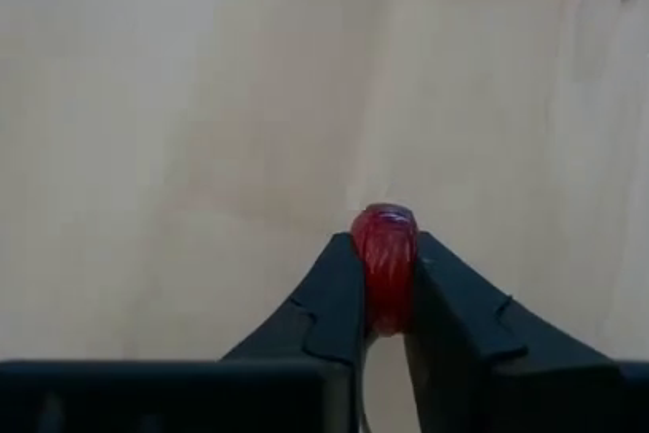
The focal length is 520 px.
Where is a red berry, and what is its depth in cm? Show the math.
Pixel: (385, 255)
Endpoints: (384, 204), (384, 335)
Size in the image = 335 − 204 = 131 px
Real size ≈ 2.5 cm
Depth = focal length × real size / size in the image = 520 × 2.5 / 131 = 9.9 cm
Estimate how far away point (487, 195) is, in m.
0.139
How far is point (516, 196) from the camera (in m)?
0.139
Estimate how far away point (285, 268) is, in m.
0.133
